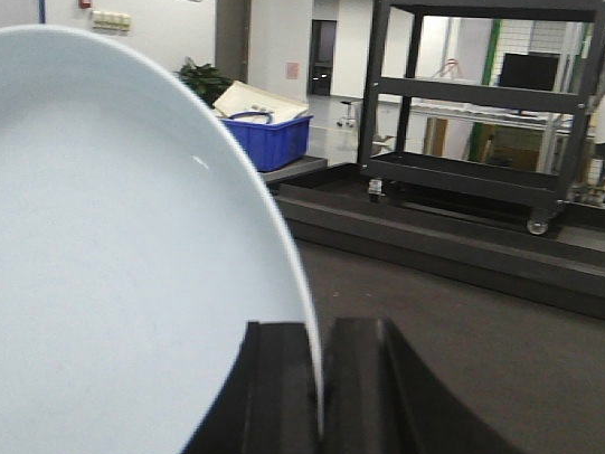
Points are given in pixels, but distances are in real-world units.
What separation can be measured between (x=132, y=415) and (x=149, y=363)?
1.5 cm

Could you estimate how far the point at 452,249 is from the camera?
1.085m

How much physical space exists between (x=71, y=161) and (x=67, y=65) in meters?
0.028

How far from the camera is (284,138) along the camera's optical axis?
193.8 centimetres

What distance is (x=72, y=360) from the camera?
16.6 centimetres

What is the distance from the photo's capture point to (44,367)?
0.168 metres

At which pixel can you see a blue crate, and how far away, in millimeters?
(268, 142), 1838 millimeters

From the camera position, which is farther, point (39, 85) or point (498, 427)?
point (498, 427)

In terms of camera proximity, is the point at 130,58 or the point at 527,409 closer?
the point at 130,58

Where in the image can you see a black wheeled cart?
(483, 81)

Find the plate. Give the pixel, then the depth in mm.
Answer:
(104, 293), 164 mm

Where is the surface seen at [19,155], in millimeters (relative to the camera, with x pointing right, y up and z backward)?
(-88, 22, -175)

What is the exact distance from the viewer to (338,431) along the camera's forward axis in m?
0.086

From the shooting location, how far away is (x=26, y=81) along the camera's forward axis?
16.8cm

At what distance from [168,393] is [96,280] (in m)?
0.039

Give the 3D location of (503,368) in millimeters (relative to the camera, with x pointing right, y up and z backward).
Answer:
(286, -201, -793)

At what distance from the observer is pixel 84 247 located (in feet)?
0.548

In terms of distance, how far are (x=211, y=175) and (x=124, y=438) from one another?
7.8 cm

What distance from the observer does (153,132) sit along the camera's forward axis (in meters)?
0.155

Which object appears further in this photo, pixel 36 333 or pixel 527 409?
pixel 527 409
